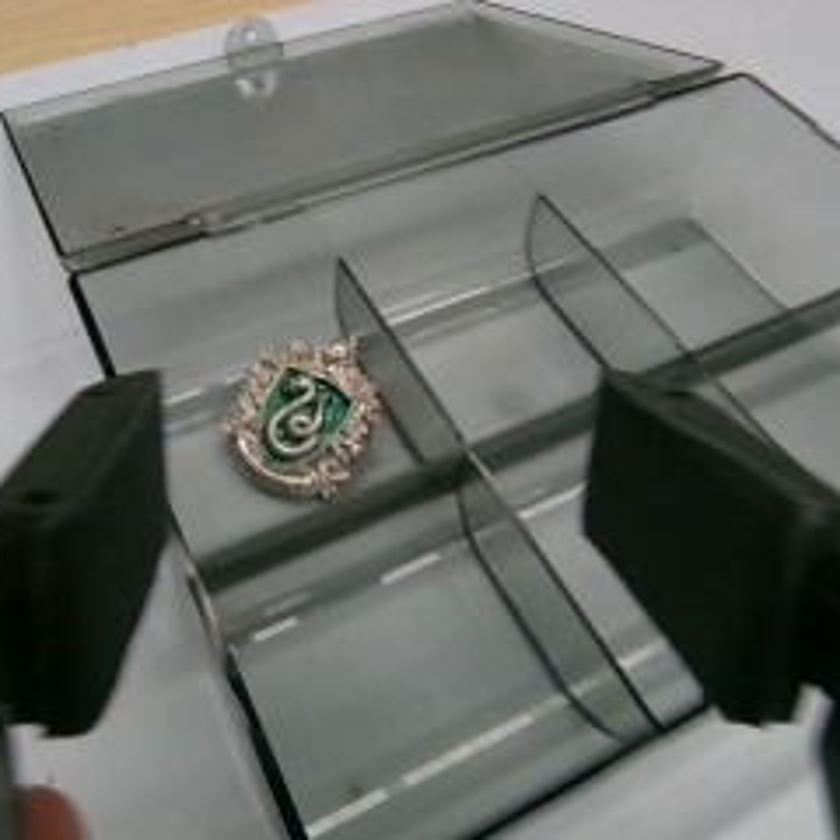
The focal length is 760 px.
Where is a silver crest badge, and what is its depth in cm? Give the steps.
Pixel: (302, 418)
Endpoints: (246, 376), (361, 444)
Apparent size = √((361 - 246)² + (444 - 376)²) = 134 px
Physical size ≈ 3.2 cm
Distance from the camera = focal length × physical size / apparent size = 760 × 3.2 / 134 = 18.1 cm
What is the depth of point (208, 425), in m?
0.183
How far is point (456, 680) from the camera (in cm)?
15.2
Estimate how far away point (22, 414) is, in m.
0.188
